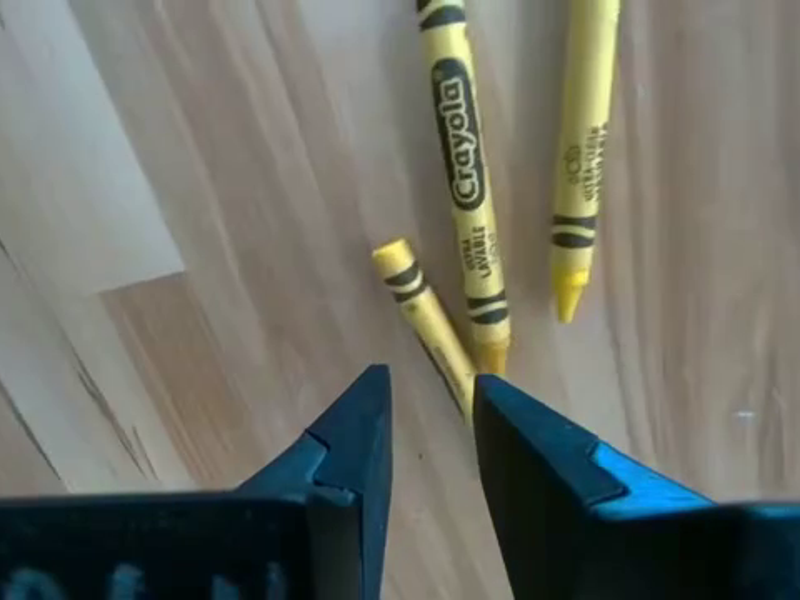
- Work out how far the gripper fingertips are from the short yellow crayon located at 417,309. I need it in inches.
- Close to 1.1 inches.
